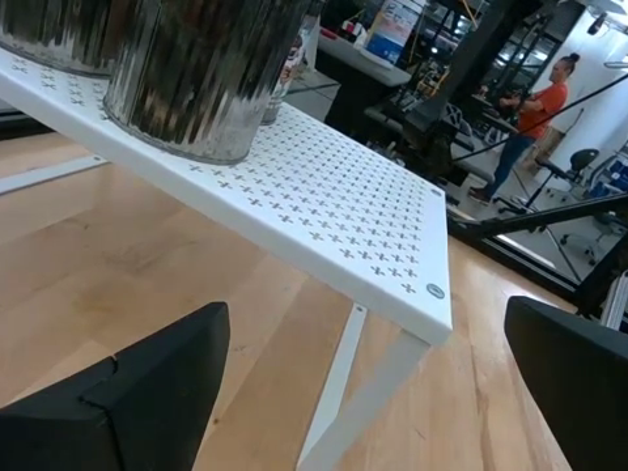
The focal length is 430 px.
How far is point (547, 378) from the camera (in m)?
0.09
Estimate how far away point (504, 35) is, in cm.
61.0
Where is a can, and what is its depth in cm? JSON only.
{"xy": [204, 51], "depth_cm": 17.9}
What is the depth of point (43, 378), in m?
0.23
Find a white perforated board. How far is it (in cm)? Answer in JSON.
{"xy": [335, 208], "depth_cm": 23.3}
